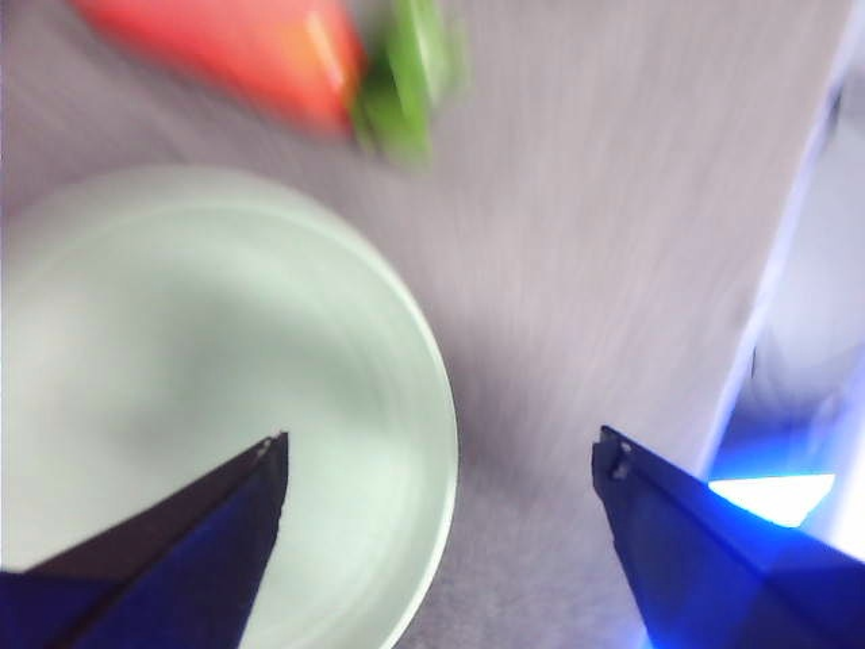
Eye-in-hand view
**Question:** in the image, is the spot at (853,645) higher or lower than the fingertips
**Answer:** Lower.

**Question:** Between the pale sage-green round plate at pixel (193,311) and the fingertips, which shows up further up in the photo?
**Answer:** The pale sage-green round plate at pixel (193,311).

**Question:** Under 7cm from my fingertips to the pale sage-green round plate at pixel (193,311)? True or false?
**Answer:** False.

